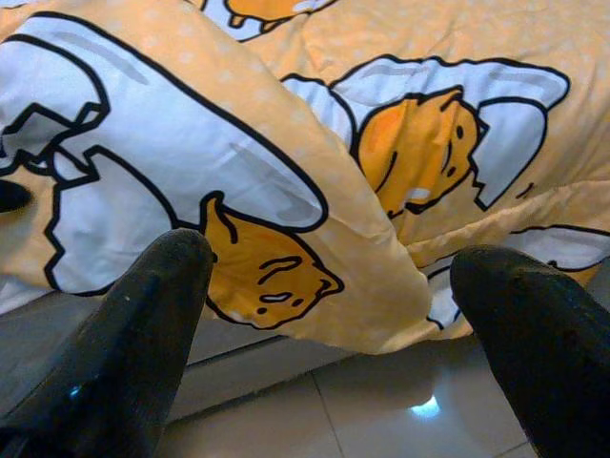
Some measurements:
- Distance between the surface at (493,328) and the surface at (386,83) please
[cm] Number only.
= 31.5
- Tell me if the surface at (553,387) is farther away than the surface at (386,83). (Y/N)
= N.
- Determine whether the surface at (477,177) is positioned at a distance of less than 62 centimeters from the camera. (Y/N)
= Y.
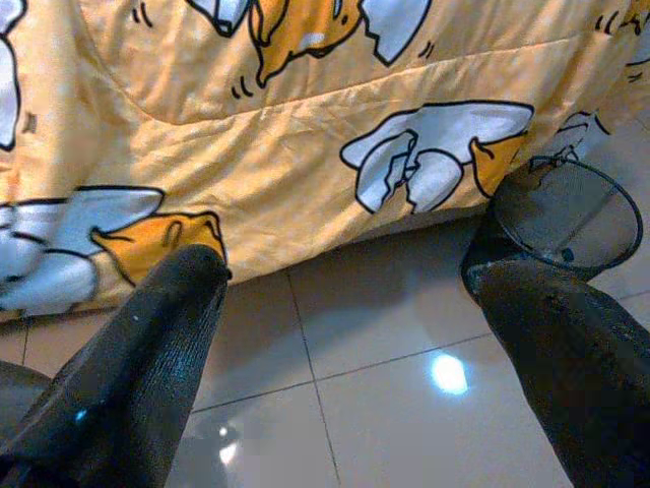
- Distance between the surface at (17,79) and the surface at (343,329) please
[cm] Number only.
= 64.1
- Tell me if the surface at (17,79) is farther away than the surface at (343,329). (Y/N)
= N.
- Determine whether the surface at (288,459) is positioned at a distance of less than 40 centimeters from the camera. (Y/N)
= N.
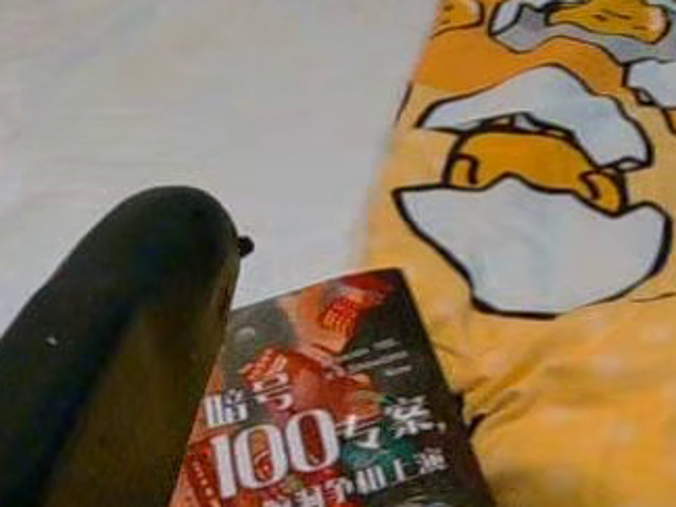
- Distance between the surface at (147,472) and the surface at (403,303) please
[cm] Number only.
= 26.7
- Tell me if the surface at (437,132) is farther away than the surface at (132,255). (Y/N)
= Y.
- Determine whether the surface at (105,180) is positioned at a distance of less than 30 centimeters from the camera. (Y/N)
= N.
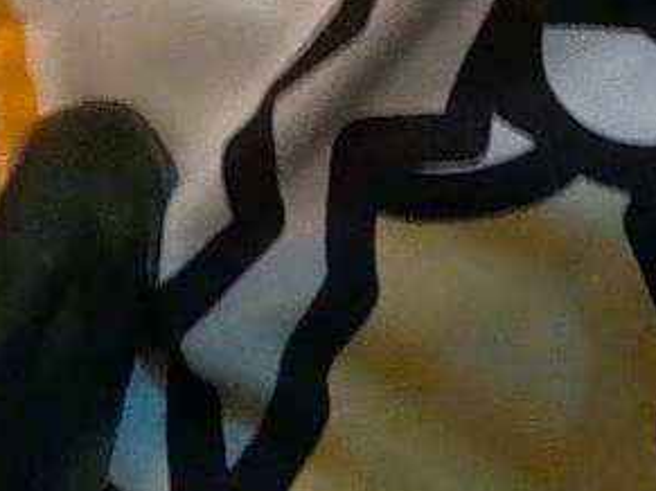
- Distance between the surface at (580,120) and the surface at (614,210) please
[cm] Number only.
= 1.1
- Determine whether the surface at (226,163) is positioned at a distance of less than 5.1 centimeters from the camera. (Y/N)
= N.
